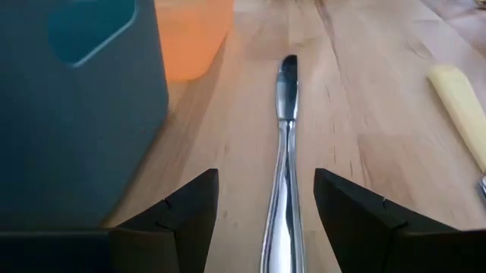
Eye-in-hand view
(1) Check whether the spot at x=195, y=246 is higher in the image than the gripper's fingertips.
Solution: No.
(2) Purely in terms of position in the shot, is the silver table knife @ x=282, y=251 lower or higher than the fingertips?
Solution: The silver table knife @ x=282, y=251 is lower in the shot.
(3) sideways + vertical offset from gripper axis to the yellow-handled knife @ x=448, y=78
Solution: It's 14.7 centimeters right and 3.5 centimeters up.
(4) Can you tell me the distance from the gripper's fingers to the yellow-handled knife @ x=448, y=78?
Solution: I estimate 17.9 centimeters.
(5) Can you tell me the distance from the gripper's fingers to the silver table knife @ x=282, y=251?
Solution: I estimate 3.4 centimeters.
